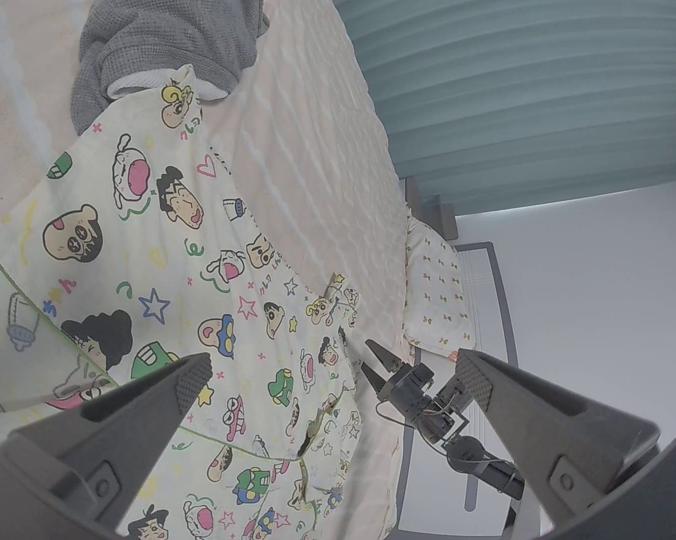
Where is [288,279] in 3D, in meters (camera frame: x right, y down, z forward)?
(-0.068, 0.014, 0.354)

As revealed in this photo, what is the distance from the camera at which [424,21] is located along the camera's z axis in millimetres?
840

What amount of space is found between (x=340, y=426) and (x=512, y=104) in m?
1.589

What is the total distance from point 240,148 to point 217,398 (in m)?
0.284

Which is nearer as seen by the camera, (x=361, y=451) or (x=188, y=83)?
(x=188, y=83)

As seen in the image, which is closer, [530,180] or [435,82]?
[435,82]

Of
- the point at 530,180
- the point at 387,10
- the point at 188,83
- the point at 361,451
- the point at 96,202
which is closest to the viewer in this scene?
the point at 96,202

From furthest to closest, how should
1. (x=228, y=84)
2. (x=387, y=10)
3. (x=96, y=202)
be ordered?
(x=387, y=10), (x=228, y=84), (x=96, y=202)

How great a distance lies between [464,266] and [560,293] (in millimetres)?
543

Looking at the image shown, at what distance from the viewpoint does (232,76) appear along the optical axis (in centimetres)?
22.4

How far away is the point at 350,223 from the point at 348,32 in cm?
110.8

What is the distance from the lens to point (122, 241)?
162 mm

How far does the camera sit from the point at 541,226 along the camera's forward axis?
4.507 ft

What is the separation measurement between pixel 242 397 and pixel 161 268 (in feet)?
0.547

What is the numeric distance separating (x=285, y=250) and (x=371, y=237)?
41.1 cm

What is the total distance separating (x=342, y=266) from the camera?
53.5cm

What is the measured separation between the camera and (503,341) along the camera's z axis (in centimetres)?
109.1

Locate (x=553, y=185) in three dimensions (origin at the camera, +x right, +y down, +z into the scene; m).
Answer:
(1.413, -0.498, 1.336)

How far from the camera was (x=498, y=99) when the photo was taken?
1.049 metres

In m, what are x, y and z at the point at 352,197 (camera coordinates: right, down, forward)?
(0.038, -0.181, 0.634)

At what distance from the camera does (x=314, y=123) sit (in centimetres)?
47.4

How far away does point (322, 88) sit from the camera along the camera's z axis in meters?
0.527
